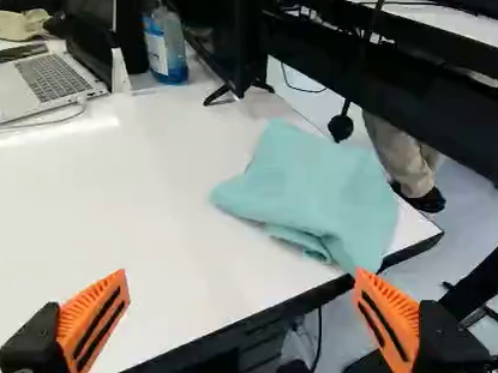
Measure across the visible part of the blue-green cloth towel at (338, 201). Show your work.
True size: about 20.0 cm
Edge pixels: (252, 161), (394, 227)
Size in pixels = sqrt((394 - 252)^2 + (227 - 161)^2) = 157 px
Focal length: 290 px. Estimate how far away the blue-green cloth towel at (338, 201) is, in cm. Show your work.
Distance from the camera = focal length * true size / size in pixels = 290 * 20.0 / 157 = 36.9 cm
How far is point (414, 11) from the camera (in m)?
0.419
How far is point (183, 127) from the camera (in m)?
0.509
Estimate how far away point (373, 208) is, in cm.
35.4
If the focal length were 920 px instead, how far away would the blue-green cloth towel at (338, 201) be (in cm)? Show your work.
Distance from the camera = focal length * true size / size in pixels = 920 * 20.0 / 157 = 117.2 cm
